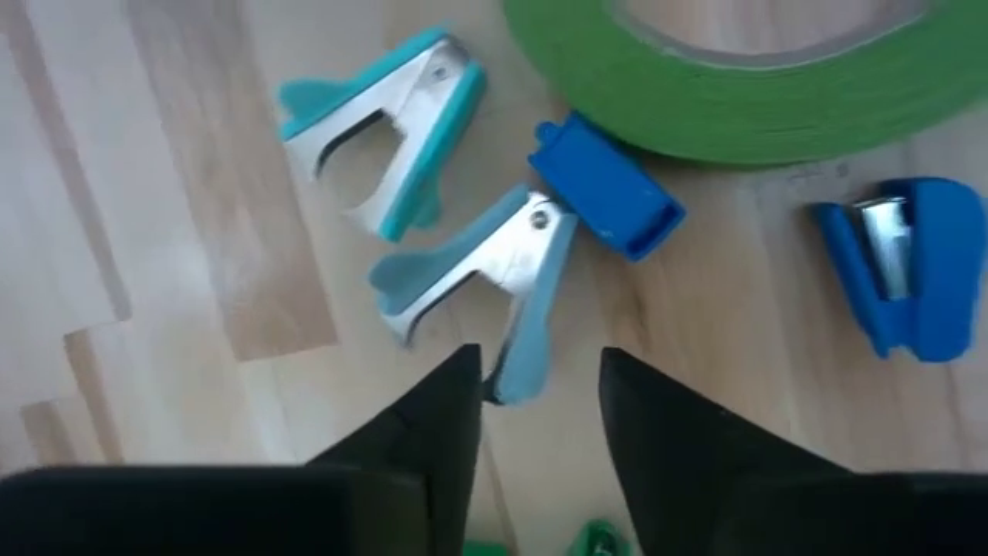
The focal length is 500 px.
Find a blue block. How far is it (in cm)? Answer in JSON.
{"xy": [605, 189], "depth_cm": 11.2}
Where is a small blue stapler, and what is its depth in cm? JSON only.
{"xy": [903, 263], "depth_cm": 10.5}
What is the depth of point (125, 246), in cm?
18.9
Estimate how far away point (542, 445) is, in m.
0.15
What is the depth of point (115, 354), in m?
0.20
